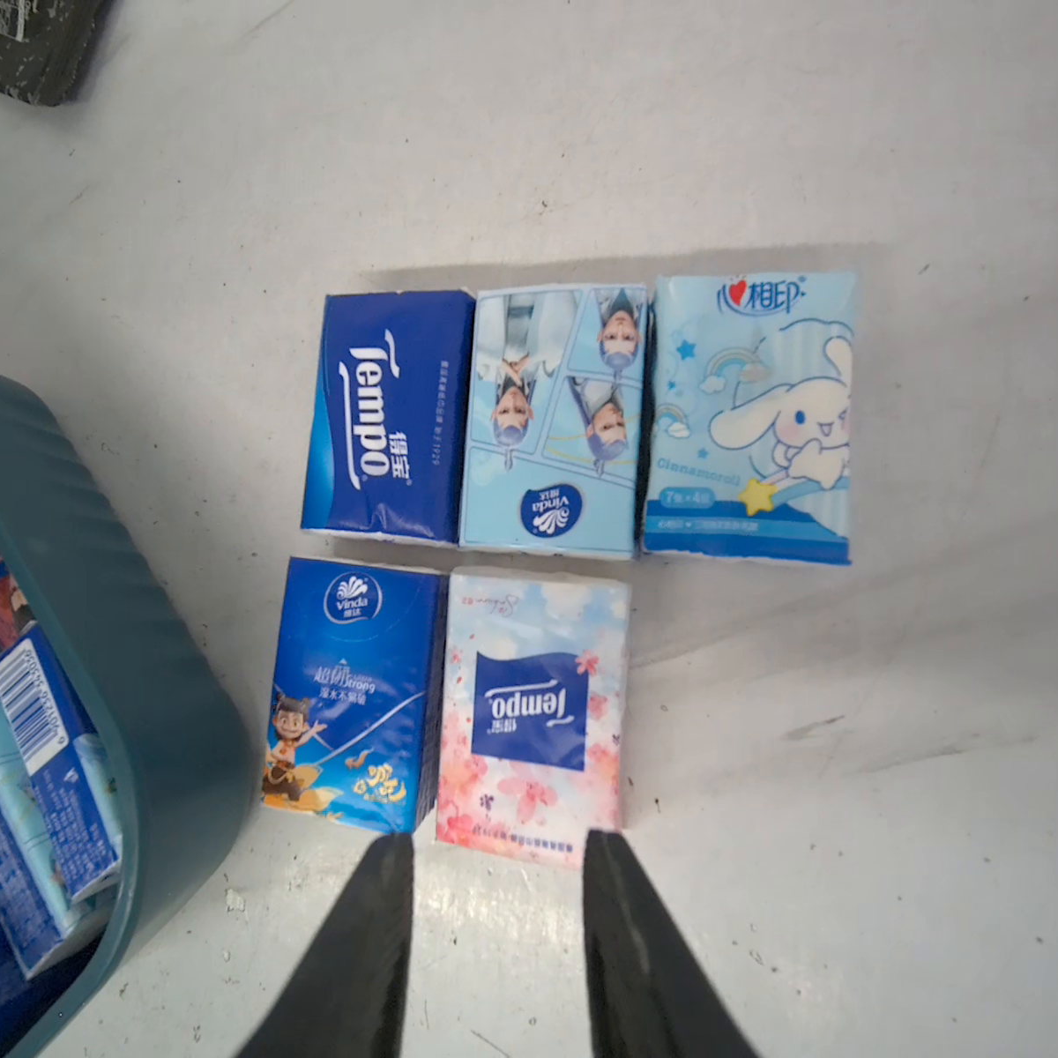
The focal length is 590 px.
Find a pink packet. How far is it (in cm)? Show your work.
Position in the image: (530, 706)
Edge pixels: (443, 714), (621, 723)
Apparent span = sqrt((621 - 443)**2 + (723 - 714)**2) = 178 px
True span ~ 5.1 cm
Distance = focal length * true span / apparent span = 590 * 5.1 / 178 = 16.9 cm
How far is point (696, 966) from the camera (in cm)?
6.7
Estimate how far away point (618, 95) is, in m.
0.200
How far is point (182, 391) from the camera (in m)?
0.241
